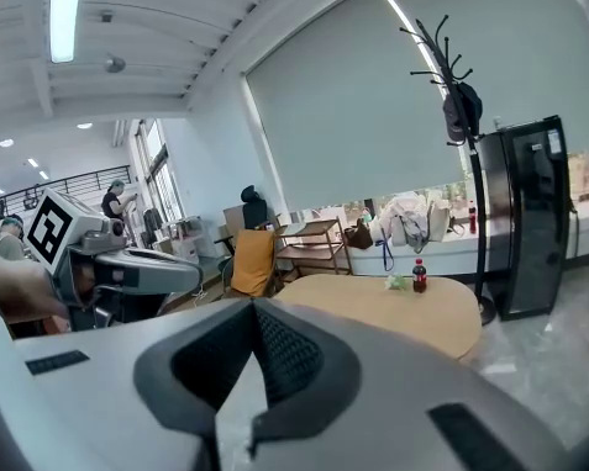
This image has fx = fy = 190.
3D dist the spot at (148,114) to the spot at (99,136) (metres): 3.7
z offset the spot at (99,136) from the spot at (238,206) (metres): 0.6
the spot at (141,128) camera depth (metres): 3.5
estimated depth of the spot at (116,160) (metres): 3.5
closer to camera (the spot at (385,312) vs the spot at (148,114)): spot at (385,312)
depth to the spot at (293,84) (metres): 1.5
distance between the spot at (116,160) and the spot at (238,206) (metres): 4.6
